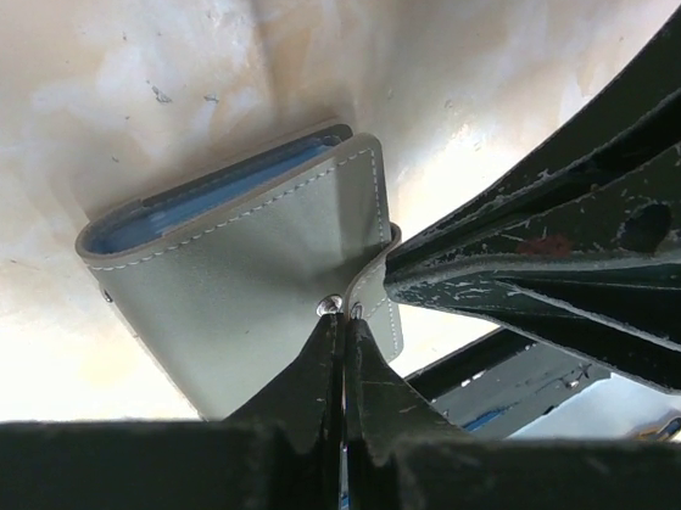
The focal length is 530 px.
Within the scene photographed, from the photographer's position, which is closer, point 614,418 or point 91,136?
point 91,136

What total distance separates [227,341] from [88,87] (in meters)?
0.074

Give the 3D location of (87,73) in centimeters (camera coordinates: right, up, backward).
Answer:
(-5.2, 3.7, -10.7)

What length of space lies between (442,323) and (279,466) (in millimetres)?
216

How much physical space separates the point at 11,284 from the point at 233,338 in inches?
2.24

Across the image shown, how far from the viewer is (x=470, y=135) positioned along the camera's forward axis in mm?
175

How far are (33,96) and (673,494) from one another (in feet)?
0.392

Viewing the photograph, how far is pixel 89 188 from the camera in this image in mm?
123

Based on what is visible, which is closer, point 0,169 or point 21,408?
point 0,169

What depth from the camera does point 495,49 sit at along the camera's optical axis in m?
0.156

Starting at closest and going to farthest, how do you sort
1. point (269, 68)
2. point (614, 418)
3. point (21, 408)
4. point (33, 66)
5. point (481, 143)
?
point (33, 66), point (269, 68), point (21, 408), point (481, 143), point (614, 418)

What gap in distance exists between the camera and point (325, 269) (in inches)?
5.88

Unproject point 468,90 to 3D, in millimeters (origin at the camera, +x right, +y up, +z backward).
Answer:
(39, 50, -162)

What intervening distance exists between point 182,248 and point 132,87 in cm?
3.7

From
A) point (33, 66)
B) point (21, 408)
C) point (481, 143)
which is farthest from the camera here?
point (481, 143)

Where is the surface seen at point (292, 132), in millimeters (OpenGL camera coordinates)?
(-13, 33, -140)

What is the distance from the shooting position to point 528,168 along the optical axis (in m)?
0.111

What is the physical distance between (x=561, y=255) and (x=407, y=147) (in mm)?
78

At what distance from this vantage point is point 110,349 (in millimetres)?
157

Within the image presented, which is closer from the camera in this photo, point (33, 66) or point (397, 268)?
point (33, 66)

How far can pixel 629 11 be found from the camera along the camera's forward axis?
174mm

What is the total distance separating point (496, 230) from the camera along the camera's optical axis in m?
0.113

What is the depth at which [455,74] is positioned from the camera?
0.508 feet
